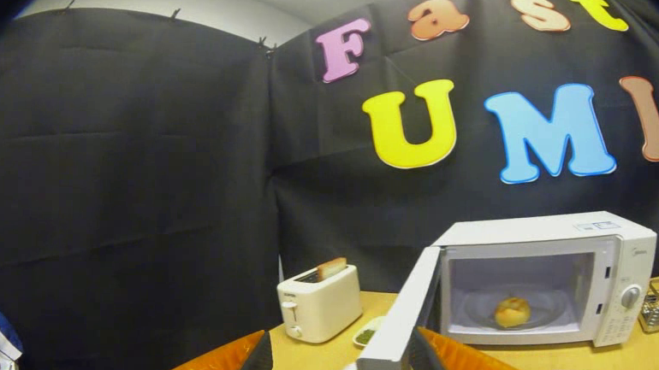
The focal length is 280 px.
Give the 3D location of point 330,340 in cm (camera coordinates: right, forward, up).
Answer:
(0.0, 52.9, -39.0)

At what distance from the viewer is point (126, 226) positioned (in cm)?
66.0

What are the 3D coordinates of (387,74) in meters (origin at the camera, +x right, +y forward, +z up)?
(0.196, 0.914, 0.456)

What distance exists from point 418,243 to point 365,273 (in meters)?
0.221

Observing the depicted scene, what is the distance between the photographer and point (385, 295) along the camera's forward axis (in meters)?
0.761

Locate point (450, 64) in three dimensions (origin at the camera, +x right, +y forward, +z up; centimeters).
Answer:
(38.1, 77.8, 46.8)

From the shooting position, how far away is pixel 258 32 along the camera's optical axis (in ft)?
5.617

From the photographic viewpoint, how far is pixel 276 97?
117.7cm

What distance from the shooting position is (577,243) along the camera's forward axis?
28.6 cm

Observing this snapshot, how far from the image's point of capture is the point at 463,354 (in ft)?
0.309

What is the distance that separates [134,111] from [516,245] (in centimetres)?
106.8

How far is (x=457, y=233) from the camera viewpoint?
492 millimetres

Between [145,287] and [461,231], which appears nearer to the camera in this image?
[461,231]

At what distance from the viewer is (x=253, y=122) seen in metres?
1.098

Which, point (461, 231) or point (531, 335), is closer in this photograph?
point (531, 335)

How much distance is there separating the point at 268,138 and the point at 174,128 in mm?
408

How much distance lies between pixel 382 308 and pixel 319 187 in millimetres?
533

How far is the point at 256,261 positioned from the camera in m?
0.973

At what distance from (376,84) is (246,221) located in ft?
2.410

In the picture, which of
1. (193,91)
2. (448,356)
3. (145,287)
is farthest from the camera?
(193,91)

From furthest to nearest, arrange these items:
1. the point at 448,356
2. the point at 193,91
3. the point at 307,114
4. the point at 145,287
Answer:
1. the point at 307,114
2. the point at 193,91
3. the point at 145,287
4. the point at 448,356

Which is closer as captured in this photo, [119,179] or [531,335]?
[531,335]

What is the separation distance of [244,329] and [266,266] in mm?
292
